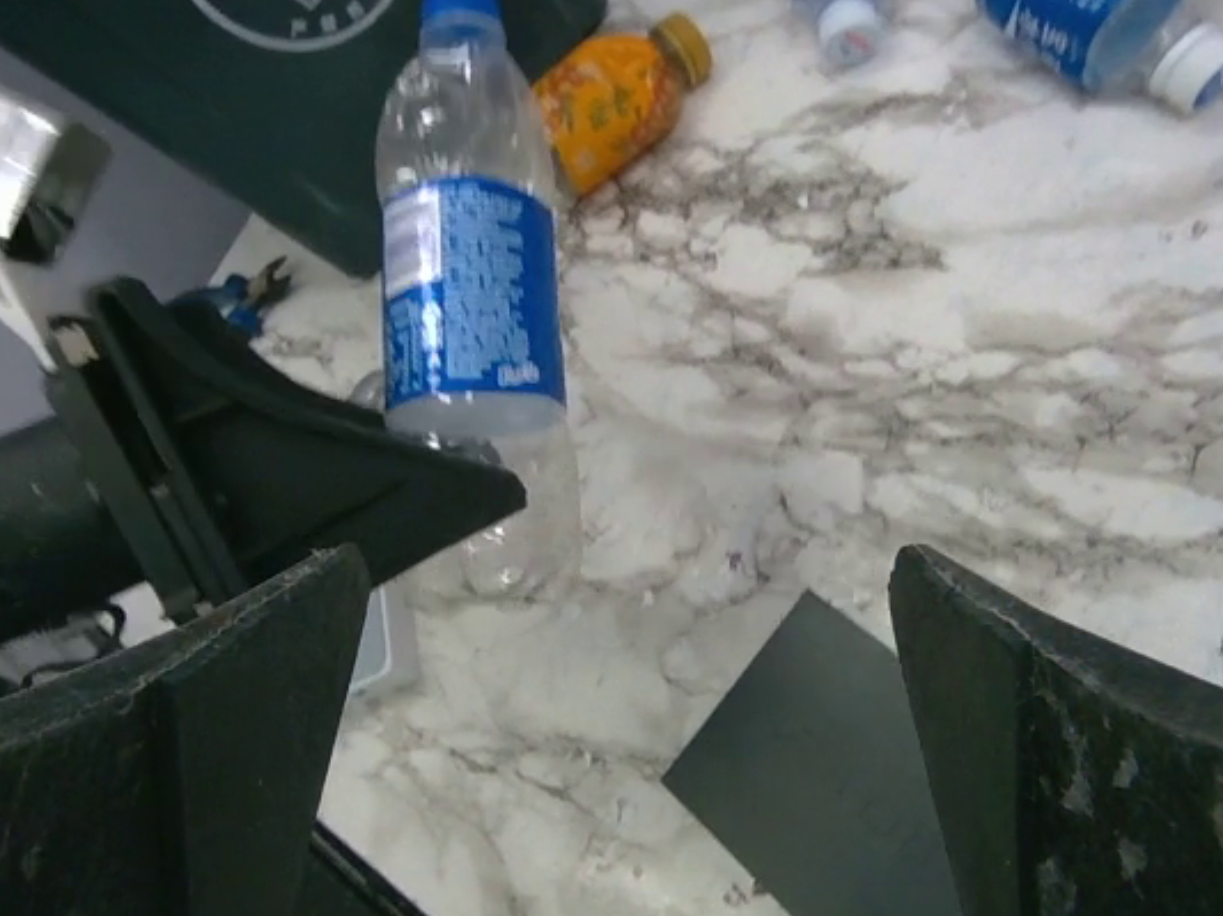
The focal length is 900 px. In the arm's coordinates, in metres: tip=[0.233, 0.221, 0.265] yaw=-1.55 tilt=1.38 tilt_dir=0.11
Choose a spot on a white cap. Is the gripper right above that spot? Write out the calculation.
White cap: pixel (1194, 72)
Where the gripper would land: (916, 772)
Error right in the image ≈ 0.164 m
Error up in the image ≈ 0.263 m
Image right, in the arm's axes = (cos(yaw), sin(yaw)) = (cos(-1.55), sin(-1.55)) = (0.021, -1.000)
Image up, in the arm's axes = (-sin(yaw), cos(yaw)) = (1.000, 0.021)
Move = error right · image right + error up · image up = 0.164 · (0.021, -1.000) + 0.263 · (1.000, 0.021) = (0.266, -0.158) m
Goal = tip + move = (0.233, 0.221) + (0.266, -0.158) = (0.499, 0.063) m
Distance to move = √(0.266² + (-0.158)²) = 0.309 m
Lined up (within 0.02 m)? 0.309 ≥ 0.02, so no
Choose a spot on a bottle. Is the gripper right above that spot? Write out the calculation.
Bottle: pixel (464, 164)
Where the gripper would land: (916, 772)
Error right in the image ≈ -0.082 m
Error up in the image ≈ 0.170 m
Image right, in the arm's axes = (cos(yaw), sin(yaw)) = (cos(-1.55), sin(-1.55)) = (0.021, -1.000)
Image up, in the arm's axes = (-sin(yaw), cos(yaw)) = (1.000, 0.021)
Move = error right · image right + error up · image up = -0.082 · (0.021, -1.000) + 0.170 · (1.000, 0.021) = (0.168, 0.086) m
Goal = tip + move = (0.233, 0.221) + (0.168, 0.086) = (0.401, 0.307) m
Distance to move = √(0.168² + 0.086²) = 0.189 m
Lined up (within 0.02 m)? 0.189 ≥ 0.02, so no
